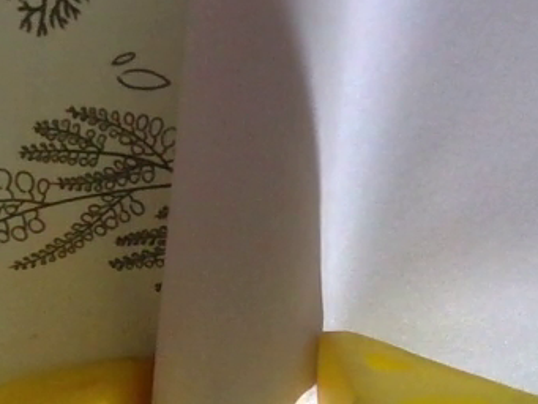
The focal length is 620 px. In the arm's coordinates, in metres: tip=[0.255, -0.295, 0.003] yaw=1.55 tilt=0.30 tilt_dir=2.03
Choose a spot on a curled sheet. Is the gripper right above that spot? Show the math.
Curled sheet: pixel (448, 106)
Where the gripper would land: (228, 364)
Error right in the image ≈ 0.032 m
Error up in the image ≈ 0.039 m
Image right, in the arm's axes = (cos(yaw), sin(yaw)) = (cos(1.55), sin(1.55)) = (0.021, 1.000)
Image up, in the arm's axes = (-sin(yaw), cos(yaw)) = (-1.000, 0.021)
Move = error right · image right + error up · image up = 0.032 · (0.021, 1.000) + 0.039 · (-1.000, 0.021) = (-0.038, 0.033) m
Target = tip + move = (0.255, -0.295) + (-0.038, 0.033) = (0.217, -0.262) m
Distance to move = √((-0.038)² + 0.033²) = 0.050 m
Lined up (within 0.02 m)? 0.050 ≥ 0.02, so no
